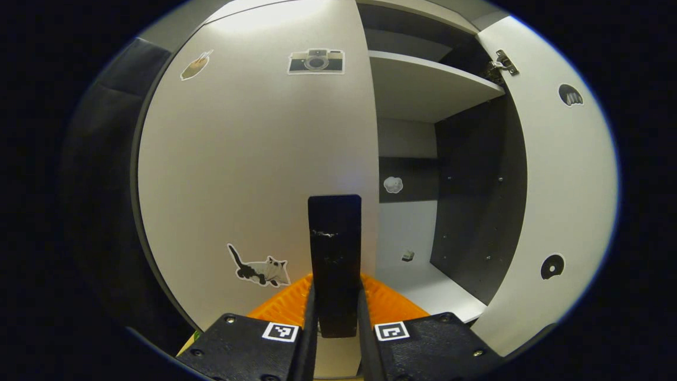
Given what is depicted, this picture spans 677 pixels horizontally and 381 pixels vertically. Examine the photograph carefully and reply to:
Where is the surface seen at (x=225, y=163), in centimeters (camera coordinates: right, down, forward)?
(-8.9, -2.5, 12.8)

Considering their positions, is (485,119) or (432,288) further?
(432,288)

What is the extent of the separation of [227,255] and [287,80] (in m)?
0.175

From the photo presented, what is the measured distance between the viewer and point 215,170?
12.8cm

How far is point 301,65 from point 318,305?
8.36 inches

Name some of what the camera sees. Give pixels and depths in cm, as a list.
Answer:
- shoe cabinet [426,89]: 23.8 cm

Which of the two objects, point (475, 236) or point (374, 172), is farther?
point (475, 236)

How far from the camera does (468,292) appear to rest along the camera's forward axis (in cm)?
27.0

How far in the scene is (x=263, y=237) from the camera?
135 millimetres

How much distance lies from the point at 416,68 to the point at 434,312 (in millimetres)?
446

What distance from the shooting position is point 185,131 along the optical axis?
0.121m

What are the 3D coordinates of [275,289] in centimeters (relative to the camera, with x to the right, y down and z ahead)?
(-5.6, 10.0, 14.0)

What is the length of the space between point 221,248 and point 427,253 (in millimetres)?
501

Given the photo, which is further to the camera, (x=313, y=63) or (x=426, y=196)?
(x=426, y=196)

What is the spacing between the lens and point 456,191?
36.2 cm

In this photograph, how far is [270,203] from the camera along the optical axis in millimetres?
133

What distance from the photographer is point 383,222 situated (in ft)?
1.464

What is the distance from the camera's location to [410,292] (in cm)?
33.5
